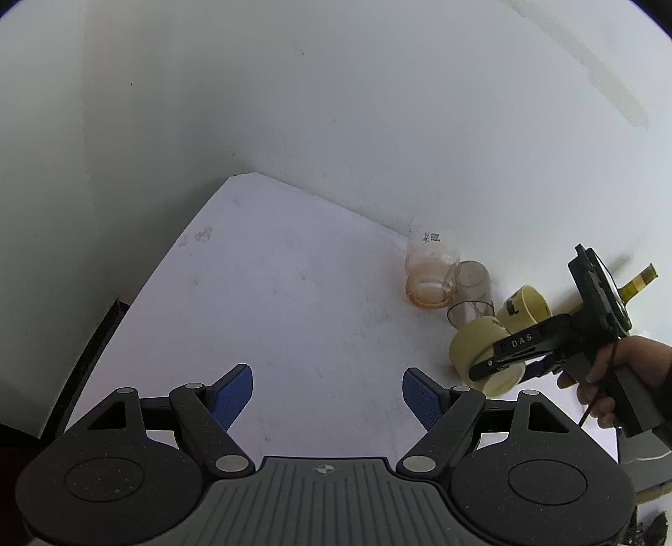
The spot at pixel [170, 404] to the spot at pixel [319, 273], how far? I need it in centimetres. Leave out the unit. 32.0
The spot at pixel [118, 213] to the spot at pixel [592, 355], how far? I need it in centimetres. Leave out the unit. 88.5
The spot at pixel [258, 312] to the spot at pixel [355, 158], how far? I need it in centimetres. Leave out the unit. 28.4
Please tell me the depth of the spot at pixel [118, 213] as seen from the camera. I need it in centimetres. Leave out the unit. 58.6
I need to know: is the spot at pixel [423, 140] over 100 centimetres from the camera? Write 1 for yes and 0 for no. 0
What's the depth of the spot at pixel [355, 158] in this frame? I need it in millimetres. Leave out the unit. 448
